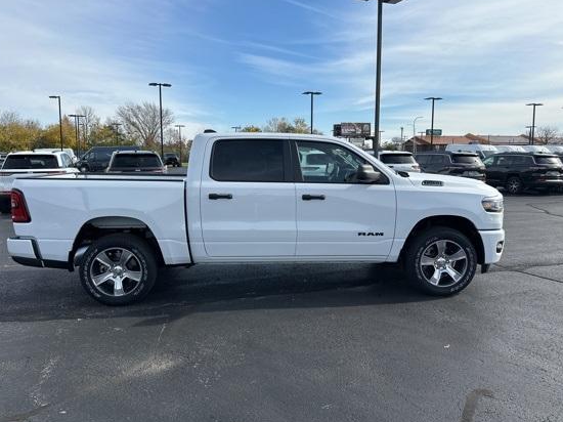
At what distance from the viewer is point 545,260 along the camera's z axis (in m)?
7.18

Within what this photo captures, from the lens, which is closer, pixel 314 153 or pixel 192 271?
pixel 314 153

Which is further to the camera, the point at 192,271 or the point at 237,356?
the point at 192,271

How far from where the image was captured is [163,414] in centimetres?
304

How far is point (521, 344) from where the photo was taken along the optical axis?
410 centimetres

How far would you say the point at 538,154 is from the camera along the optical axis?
1855 cm

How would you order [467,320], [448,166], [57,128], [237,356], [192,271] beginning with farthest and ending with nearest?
[57,128] > [448,166] > [192,271] > [467,320] > [237,356]

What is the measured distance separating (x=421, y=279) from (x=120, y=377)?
11.2 ft

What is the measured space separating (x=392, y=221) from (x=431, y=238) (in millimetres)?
512

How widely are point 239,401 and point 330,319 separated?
1.72 m

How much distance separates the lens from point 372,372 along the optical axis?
142 inches

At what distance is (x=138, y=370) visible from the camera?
3638mm

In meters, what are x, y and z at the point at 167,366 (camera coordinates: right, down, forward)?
(-0.93, 1.26, 3.70)

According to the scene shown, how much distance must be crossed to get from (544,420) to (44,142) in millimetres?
85771

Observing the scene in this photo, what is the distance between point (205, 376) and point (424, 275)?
115 inches

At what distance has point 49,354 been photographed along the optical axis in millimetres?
3885

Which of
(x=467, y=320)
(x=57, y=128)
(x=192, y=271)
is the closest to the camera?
(x=467, y=320)

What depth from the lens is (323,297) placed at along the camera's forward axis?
5.34m

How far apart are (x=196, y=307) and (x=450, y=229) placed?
3065mm

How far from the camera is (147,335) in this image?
429 cm

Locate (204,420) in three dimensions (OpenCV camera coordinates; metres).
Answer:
(-0.50, 1.36, 2.96)

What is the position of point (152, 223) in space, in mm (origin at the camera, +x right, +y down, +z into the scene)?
(-1405, 139, 4907)

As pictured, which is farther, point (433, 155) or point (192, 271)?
point (433, 155)
